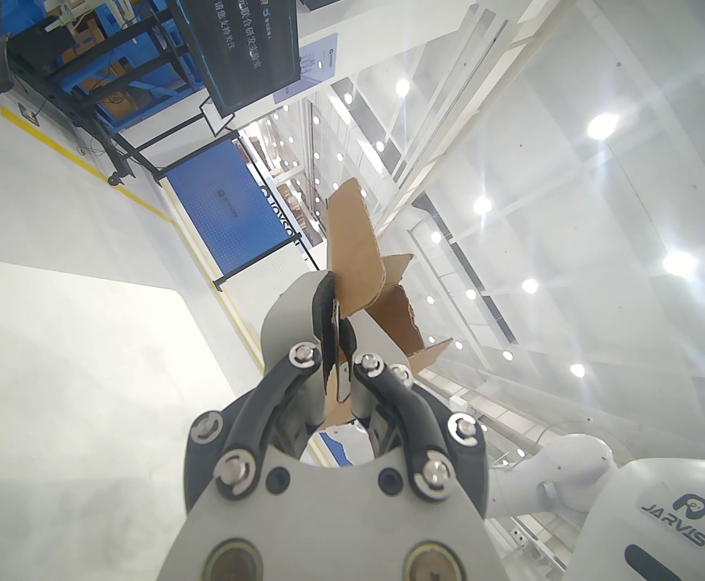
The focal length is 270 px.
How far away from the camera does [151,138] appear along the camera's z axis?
8.818 feet

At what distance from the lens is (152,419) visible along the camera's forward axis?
36.5cm

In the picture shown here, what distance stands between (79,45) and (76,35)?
6.6cm

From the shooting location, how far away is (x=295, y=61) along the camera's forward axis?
188.4 centimetres

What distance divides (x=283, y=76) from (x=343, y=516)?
2607 mm

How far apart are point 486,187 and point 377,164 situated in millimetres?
2136

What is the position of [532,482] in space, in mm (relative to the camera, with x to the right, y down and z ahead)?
(356, 342, 450)

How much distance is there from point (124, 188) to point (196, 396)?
253.8 cm

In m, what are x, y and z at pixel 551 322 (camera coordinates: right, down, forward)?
(3.305, 0.411, 3.917)

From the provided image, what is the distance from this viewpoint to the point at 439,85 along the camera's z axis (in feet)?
10.412

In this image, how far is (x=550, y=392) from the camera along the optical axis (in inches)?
182.93

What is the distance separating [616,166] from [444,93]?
205.4 cm

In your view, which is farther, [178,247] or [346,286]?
[178,247]

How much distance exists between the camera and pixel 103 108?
6.864 ft

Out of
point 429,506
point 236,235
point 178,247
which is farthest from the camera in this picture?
point 236,235

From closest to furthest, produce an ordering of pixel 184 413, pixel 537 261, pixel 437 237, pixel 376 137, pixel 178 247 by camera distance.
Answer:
pixel 184 413 → pixel 178 247 → pixel 537 261 → pixel 376 137 → pixel 437 237

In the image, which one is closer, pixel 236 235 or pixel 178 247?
pixel 178 247

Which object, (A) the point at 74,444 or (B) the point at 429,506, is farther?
(A) the point at 74,444

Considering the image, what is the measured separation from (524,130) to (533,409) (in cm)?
502.4

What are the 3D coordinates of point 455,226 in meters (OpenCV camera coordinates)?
(2.083, -1.215, 4.588)

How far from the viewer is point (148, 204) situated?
2.520 m

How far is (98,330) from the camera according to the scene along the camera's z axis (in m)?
0.352

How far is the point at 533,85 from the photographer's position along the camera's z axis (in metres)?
2.551
